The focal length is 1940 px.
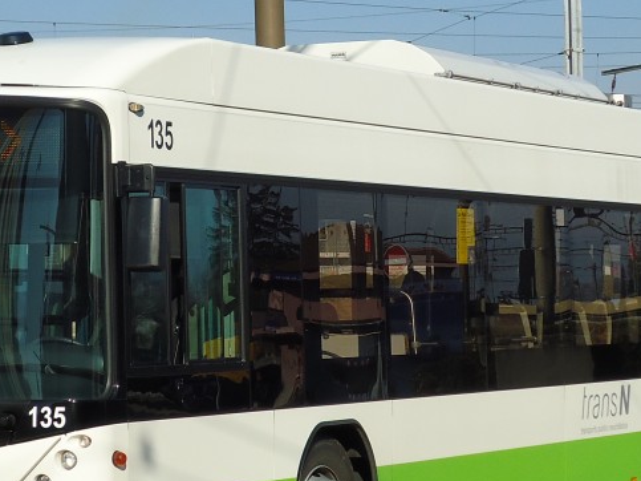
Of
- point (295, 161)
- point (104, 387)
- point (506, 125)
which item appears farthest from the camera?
point (506, 125)

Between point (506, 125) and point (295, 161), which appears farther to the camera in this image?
point (506, 125)

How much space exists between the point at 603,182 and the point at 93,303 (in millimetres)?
6590

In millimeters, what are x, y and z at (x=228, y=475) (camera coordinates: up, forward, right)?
(-1277, 10574, -500)

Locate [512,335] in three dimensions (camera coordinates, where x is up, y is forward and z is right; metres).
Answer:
(-0.67, 13.64, 1.35)

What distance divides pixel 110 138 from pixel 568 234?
5620mm

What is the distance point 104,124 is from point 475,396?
14.0ft

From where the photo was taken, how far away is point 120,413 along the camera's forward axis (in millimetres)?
9700

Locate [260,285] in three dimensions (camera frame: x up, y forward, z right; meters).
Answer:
(-0.25, 10.96, -0.34)

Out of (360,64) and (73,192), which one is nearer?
(73,192)

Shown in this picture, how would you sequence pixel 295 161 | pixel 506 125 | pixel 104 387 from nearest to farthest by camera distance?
pixel 104 387, pixel 295 161, pixel 506 125

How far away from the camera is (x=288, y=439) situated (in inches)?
438

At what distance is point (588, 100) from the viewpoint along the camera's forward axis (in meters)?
15.9

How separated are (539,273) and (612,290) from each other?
50.9 inches

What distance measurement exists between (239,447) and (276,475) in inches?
17.3

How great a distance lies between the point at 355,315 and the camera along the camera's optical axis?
11849 millimetres

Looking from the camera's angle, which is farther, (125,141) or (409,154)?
(409,154)

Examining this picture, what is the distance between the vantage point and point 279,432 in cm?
1104

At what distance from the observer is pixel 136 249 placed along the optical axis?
9589 millimetres

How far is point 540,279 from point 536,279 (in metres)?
0.07

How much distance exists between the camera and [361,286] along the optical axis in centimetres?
1195

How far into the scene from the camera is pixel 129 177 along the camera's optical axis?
978 centimetres

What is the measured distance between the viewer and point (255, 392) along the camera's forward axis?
35.6ft
